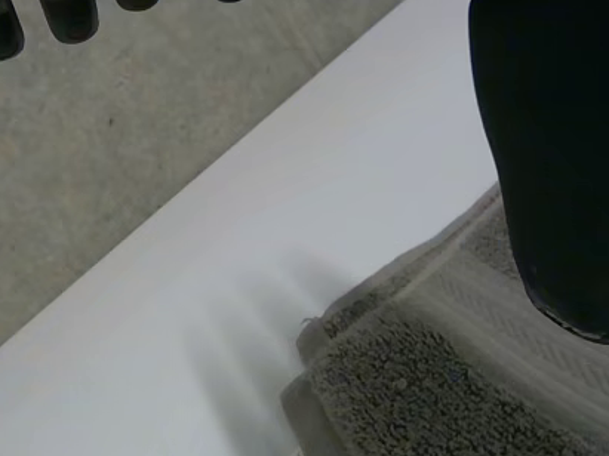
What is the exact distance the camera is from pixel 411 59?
19.50 inches

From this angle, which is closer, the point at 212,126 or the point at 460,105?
the point at 460,105

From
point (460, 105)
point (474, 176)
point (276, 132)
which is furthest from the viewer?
point (276, 132)

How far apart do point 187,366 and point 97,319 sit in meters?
0.171

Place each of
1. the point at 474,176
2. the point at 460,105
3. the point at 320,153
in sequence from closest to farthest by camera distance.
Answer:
the point at 474,176, the point at 460,105, the point at 320,153

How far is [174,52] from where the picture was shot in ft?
1.852

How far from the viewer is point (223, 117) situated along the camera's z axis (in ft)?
1.973

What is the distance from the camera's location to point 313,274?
33.2 centimetres

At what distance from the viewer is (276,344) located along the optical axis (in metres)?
0.301

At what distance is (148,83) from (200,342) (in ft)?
1.046

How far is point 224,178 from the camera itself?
0.545 metres

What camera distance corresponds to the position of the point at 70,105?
0.538 m

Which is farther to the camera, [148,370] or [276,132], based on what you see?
[276,132]

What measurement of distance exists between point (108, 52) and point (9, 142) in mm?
127

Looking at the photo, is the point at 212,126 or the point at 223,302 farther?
the point at 212,126

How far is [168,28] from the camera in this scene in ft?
1.826

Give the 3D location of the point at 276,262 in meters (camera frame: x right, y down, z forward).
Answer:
(-0.018, 0.022, 0.366)

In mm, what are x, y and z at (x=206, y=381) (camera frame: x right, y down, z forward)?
(-53, 82, 310)

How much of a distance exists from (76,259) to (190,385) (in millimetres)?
319

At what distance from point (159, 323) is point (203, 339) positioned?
65mm

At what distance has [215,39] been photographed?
0.577m

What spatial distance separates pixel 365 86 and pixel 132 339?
0.288 metres

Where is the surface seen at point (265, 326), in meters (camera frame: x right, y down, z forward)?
(-0.022, 0.054, 0.318)
